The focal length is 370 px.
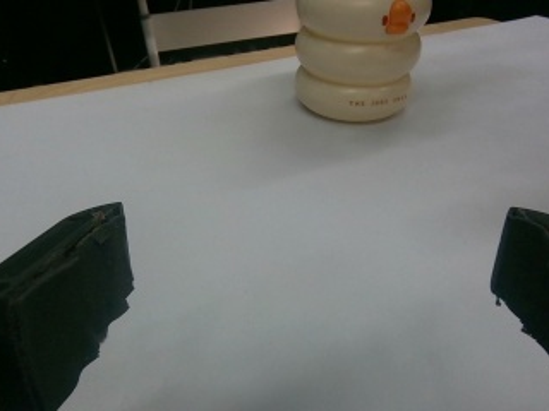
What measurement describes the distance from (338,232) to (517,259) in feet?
0.44

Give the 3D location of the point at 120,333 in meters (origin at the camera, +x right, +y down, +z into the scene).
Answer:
(-0.069, 0.058, 0.168)

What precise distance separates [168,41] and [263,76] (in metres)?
1.43

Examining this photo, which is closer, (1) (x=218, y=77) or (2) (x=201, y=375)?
(2) (x=201, y=375)

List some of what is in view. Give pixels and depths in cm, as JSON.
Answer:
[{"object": "container", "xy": [354, 72], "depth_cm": 28.1}]

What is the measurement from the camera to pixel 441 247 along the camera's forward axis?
0.675 feet

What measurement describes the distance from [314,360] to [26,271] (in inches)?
4.90

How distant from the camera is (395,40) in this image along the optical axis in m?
0.27

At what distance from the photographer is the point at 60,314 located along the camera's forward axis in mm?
65

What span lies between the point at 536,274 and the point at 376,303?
106mm

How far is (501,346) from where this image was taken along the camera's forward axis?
16.1 centimetres

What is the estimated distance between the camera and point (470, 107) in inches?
13.33

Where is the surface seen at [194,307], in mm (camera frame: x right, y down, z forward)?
(-38, 49, 178)

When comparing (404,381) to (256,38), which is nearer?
(404,381)

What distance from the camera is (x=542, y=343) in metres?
0.08

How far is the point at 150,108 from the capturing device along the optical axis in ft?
1.12

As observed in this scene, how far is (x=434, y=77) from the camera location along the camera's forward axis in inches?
15.34
